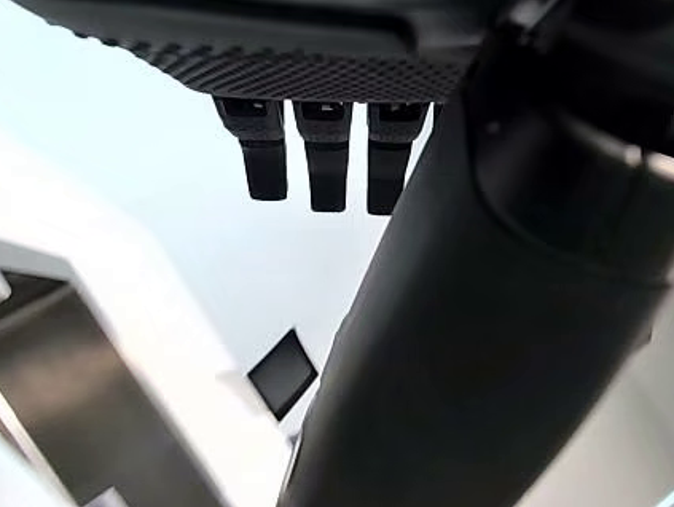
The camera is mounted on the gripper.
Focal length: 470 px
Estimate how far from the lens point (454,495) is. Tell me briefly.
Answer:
Point (454,495) has a depth from the camera of 68 millimetres.
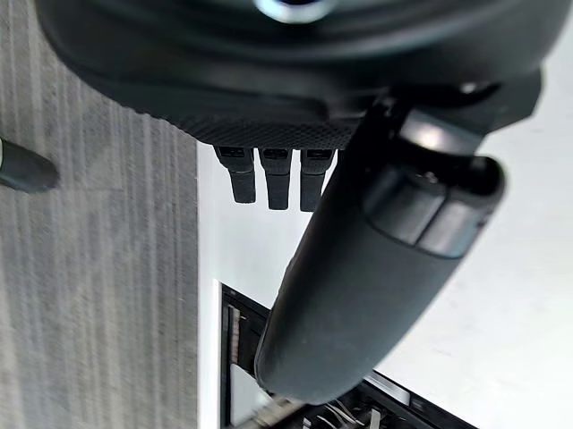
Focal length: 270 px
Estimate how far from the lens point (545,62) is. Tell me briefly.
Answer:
Point (545,62) has a depth from the camera of 175 millimetres.
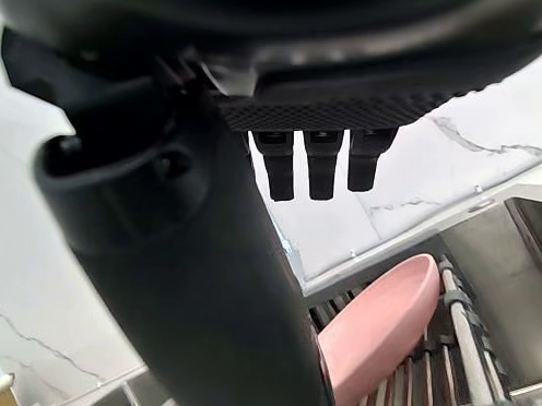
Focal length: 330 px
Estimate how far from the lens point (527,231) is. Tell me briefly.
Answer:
Point (527,231) has a depth from the camera of 283 millimetres.
